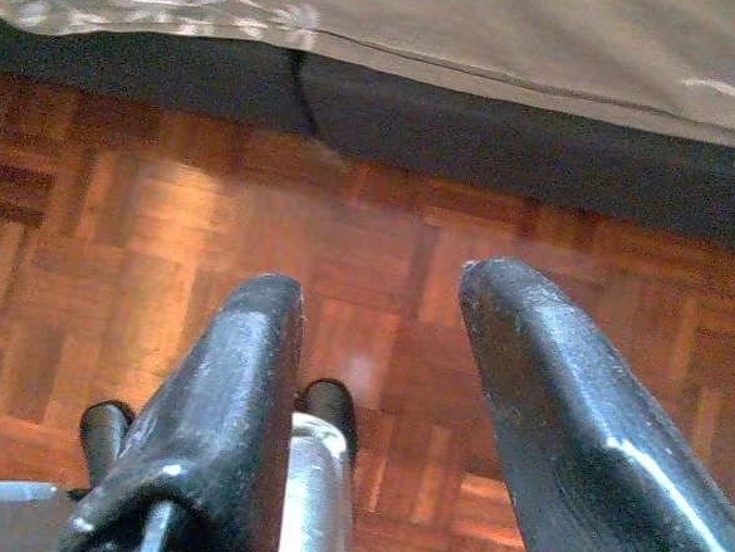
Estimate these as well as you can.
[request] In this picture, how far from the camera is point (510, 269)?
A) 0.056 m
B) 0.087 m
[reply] B
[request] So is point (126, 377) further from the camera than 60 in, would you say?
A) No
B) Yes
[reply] A
